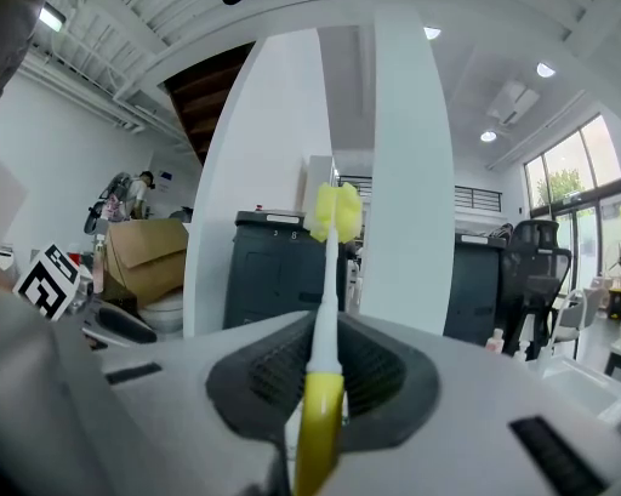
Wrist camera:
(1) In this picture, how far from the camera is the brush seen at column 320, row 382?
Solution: The distance between the lens and the brush seen at column 320, row 382 is 86 mm.
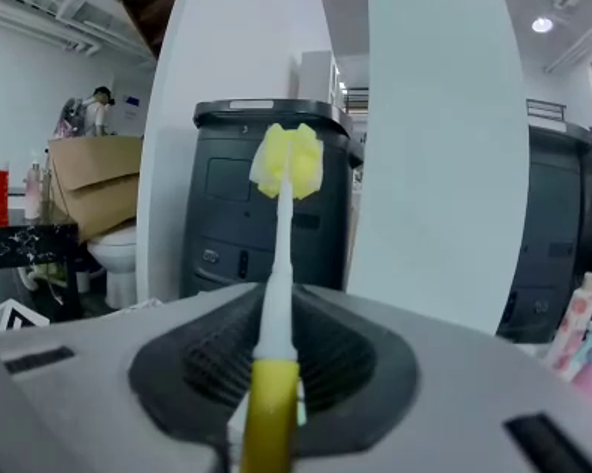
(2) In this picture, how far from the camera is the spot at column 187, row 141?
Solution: The distance between the lens and the spot at column 187, row 141 is 833 mm.
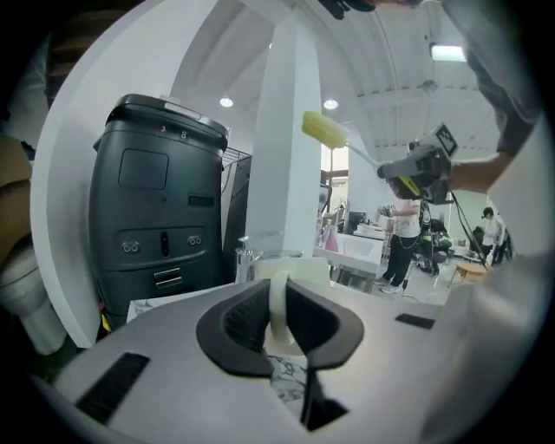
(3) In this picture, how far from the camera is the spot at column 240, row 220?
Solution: The distance between the lens and the spot at column 240, row 220 is 803 mm.
